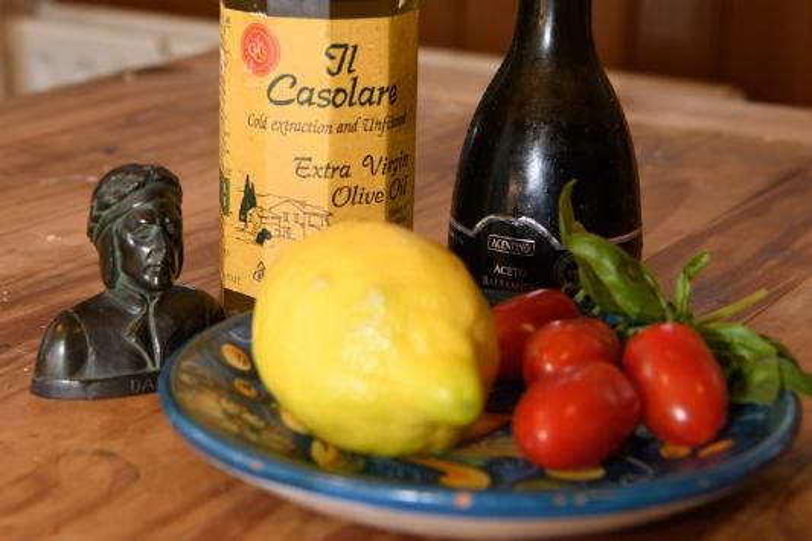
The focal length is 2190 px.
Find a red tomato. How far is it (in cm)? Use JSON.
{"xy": [576, 416], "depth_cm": 67.8}
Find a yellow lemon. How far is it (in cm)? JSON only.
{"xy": [375, 339], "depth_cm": 67.8}
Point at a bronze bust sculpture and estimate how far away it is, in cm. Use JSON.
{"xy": [128, 299], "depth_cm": 79.2}
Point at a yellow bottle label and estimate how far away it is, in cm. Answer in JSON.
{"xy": [311, 131], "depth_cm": 80.7}
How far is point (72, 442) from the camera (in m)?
0.753
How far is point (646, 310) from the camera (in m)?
0.728
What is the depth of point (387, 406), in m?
0.676
